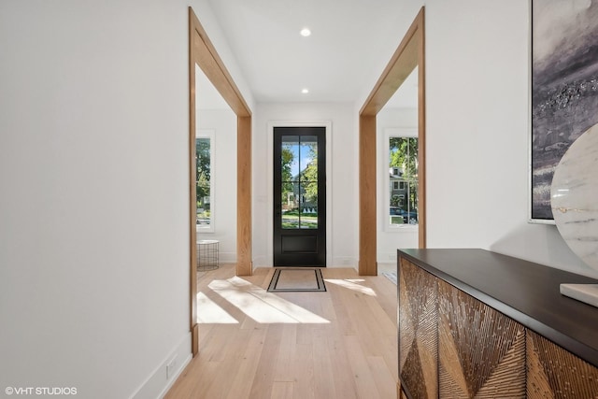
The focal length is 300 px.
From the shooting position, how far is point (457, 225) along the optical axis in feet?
5.39

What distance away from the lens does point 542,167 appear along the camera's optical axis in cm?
103

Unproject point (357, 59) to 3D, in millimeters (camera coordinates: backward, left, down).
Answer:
(-3352, -644, -1545)

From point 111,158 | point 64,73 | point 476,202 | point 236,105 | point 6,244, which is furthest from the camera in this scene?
point 236,105

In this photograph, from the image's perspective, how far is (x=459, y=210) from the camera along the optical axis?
1.62m

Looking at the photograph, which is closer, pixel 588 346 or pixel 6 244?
pixel 588 346

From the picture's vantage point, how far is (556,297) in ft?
2.39

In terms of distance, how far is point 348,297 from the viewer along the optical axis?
3379 millimetres

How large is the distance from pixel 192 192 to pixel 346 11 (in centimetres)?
191

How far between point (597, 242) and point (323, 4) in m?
2.43

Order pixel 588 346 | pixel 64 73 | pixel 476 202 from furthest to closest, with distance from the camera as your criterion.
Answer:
pixel 476 202 > pixel 64 73 > pixel 588 346

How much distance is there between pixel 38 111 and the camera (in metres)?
0.90

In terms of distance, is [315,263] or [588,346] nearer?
[588,346]

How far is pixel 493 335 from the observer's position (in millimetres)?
736

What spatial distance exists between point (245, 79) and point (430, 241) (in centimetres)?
307

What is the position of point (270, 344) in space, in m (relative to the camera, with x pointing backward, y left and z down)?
(-2.25, 0.21, 1.07)

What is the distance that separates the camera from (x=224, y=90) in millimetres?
3270

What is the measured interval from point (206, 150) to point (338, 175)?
7.95 ft

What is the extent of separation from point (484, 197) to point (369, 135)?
3.17 m

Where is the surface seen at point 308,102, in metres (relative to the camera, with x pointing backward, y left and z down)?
(-4.88, -0.16, -1.56)

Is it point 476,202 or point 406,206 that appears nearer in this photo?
point 476,202

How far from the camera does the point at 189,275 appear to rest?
205cm

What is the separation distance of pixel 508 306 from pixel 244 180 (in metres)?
3.98
